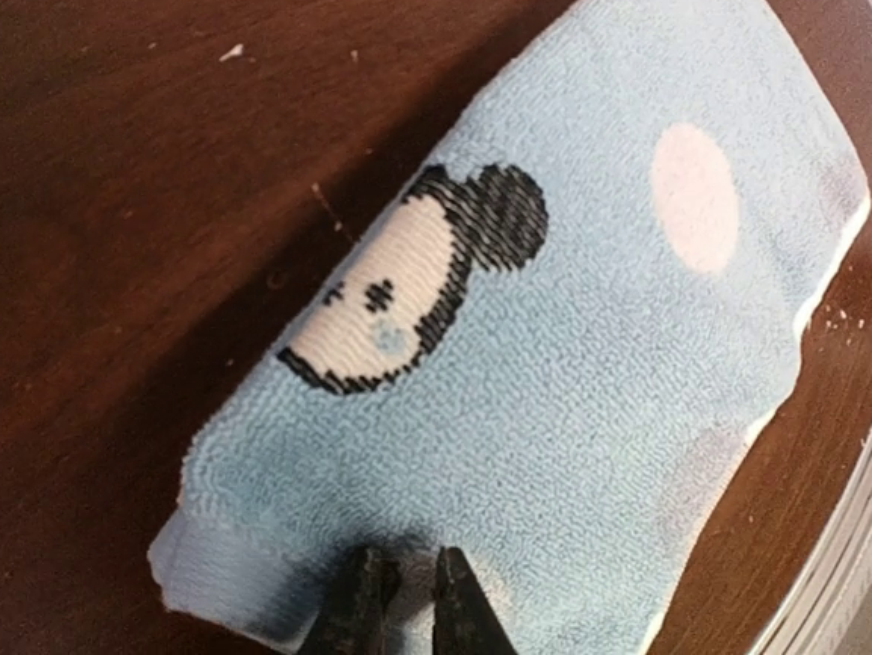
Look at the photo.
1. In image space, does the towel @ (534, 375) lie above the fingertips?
Yes.
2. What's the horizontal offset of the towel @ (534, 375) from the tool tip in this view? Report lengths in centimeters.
2.7 centimeters to the right.
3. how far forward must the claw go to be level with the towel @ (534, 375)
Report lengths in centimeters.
Looks like 2.6 centimeters.
